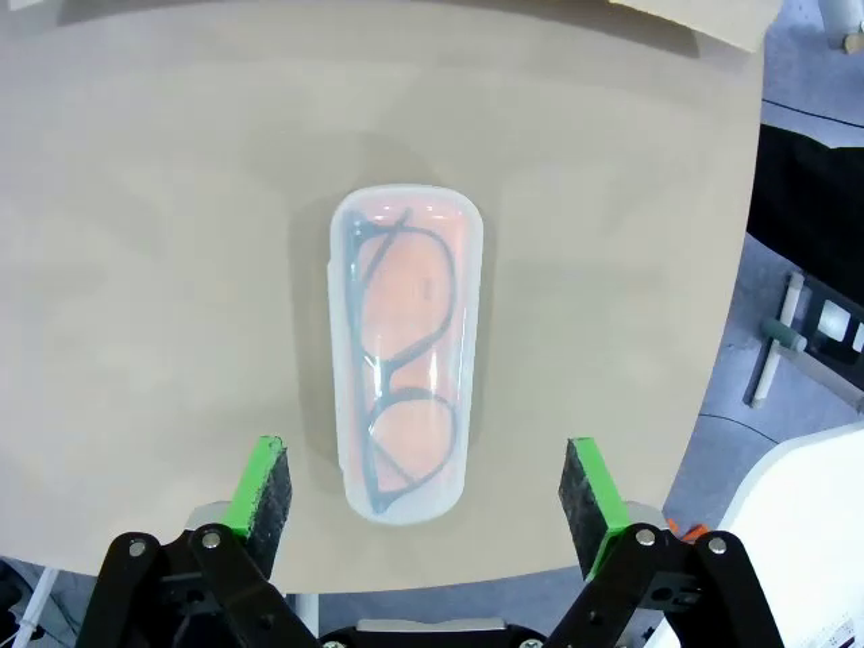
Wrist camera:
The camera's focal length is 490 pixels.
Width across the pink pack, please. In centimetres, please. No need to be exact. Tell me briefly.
About 7 centimetres across.
